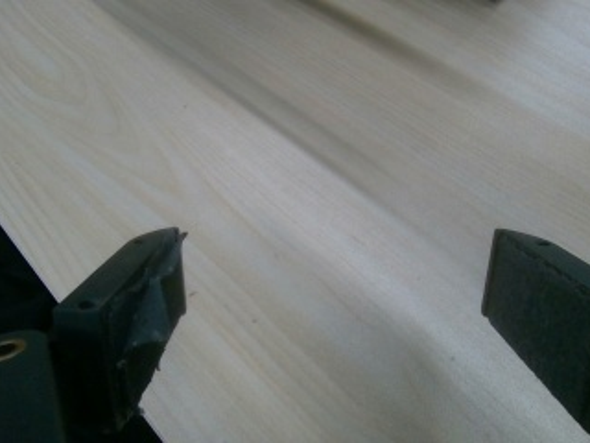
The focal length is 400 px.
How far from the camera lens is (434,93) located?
0.575ft

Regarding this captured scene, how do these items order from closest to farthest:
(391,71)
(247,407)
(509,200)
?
(247,407)
(509,200)
(391,71)

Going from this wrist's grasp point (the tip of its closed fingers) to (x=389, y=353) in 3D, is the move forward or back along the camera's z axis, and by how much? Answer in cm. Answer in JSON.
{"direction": "forward", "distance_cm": 2.0}

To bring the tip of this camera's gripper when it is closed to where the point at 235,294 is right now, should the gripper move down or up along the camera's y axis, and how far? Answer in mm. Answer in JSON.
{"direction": "down", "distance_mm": 20}

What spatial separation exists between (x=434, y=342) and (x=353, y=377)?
2.9cm

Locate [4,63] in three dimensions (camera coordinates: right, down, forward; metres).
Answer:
(-0.156, -0.085, 0.214)

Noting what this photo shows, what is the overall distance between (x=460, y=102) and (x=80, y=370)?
0.168 metres

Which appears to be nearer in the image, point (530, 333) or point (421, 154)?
point (530, 333)

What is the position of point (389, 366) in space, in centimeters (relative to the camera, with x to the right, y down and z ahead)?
(3.1, 4.7, 13.0)

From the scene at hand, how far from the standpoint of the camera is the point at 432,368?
0.422 feet

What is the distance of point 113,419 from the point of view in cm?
6.6

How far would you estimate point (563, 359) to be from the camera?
73 millimetres

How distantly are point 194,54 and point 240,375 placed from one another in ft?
0.508

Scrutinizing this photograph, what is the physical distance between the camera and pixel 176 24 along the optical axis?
0.697 ft

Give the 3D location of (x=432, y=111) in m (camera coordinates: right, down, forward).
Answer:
(0.059, -0.047, 0.171)

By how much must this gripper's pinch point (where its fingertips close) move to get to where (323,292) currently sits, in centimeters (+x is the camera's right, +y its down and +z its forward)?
(0.1, 1.9, 3.1)

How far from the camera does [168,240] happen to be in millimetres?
89

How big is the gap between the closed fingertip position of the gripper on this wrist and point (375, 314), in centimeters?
4.0

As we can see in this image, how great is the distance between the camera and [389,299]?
0.457 ft

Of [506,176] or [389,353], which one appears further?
[506,176]

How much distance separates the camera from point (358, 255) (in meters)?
0.147

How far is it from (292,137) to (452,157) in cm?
6.7

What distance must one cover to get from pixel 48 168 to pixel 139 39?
84mm

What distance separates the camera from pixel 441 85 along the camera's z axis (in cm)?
17.6

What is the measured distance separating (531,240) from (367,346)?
6.6 centimetres

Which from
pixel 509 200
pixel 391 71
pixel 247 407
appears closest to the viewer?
pixel 247 407

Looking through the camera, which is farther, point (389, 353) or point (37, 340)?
point (389, 353)
